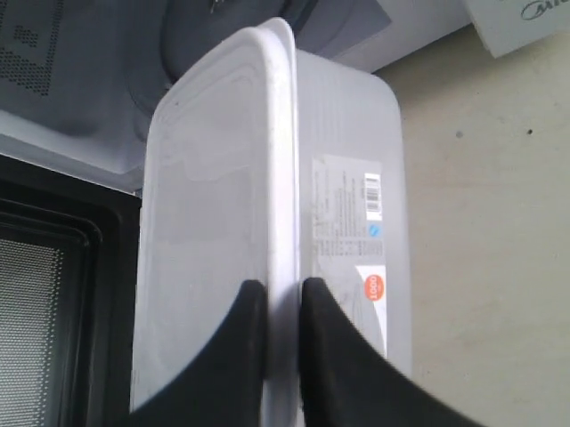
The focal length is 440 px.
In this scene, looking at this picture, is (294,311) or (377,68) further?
(377,68)

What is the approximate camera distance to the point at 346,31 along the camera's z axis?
0.300 metres

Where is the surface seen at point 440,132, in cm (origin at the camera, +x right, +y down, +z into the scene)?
(10.6, -4.2, 29.7)

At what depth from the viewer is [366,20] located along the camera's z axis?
0.292m

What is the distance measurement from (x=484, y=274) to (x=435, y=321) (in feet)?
0.131

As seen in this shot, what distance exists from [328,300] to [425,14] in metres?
0.208

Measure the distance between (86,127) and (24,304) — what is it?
0.531ft

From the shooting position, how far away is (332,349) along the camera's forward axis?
82 millimetres

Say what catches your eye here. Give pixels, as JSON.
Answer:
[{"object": "container", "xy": [266, 205]}]

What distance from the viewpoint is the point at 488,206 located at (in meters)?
0.262

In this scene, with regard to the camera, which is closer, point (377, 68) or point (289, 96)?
point (289, 96)

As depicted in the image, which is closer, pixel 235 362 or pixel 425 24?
pixel 235 362

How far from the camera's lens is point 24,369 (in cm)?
34.0

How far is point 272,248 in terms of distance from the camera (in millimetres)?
109

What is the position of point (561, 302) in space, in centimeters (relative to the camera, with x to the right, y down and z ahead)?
(14.2, 5.5, 22.6)

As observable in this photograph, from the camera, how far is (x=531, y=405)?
0.725 feet

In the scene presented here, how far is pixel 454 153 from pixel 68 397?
0.352 m

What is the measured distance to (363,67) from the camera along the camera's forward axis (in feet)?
0.974
